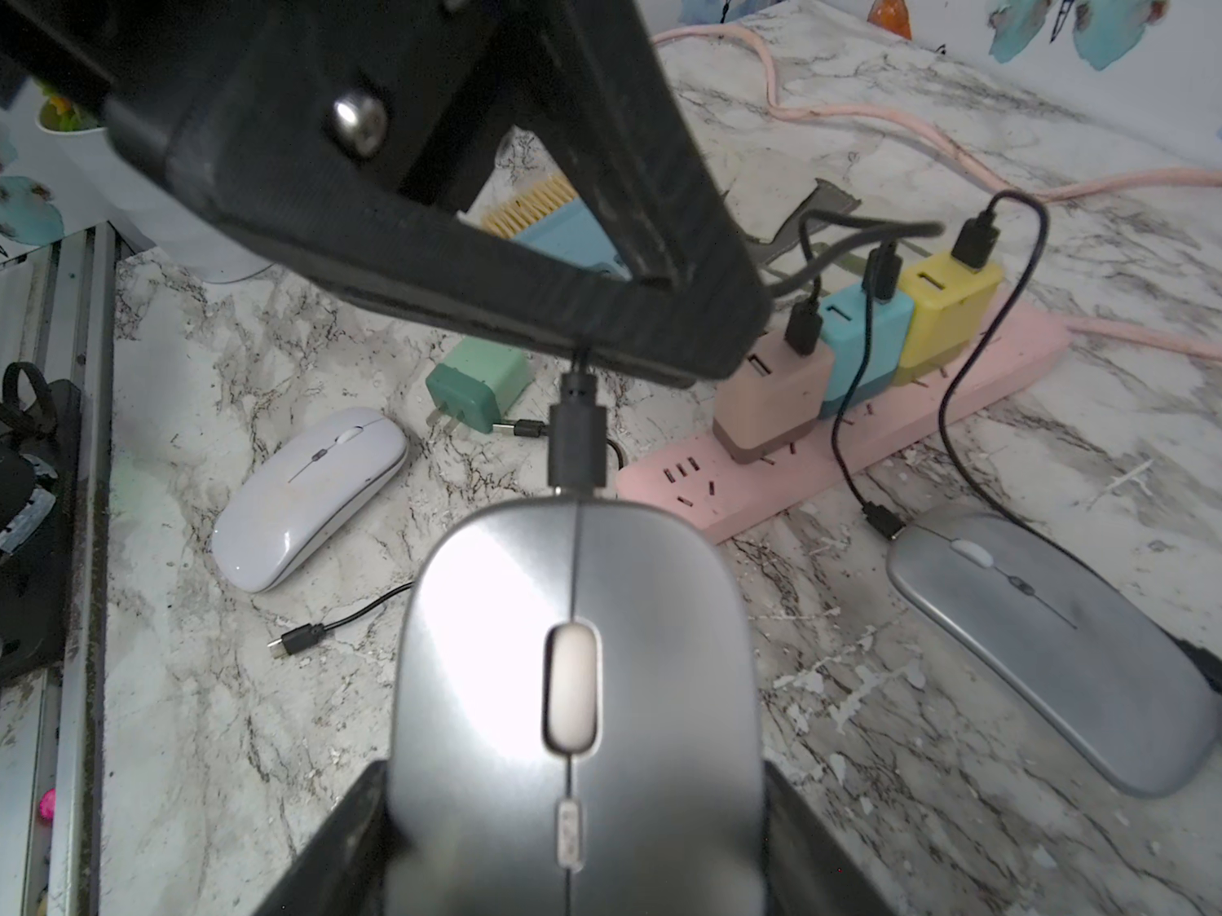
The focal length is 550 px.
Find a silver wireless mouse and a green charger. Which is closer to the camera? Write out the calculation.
Silver wireless mouse: pixel (572, 789), depth ≈ 7.2 cm
Green charger: pixel (474, 402), depth ≈ 29.4 cm
Comparison: 7.2 < 29.4
Closer: silver wireless mouse
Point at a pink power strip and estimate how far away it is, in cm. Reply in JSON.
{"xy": [719, 494], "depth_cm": 24.3}
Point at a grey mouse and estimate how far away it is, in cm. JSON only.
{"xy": [1100, 670], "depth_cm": 19.3}
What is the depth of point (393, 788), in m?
0.073
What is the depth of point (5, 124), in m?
0.427
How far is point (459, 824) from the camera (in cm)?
7.1
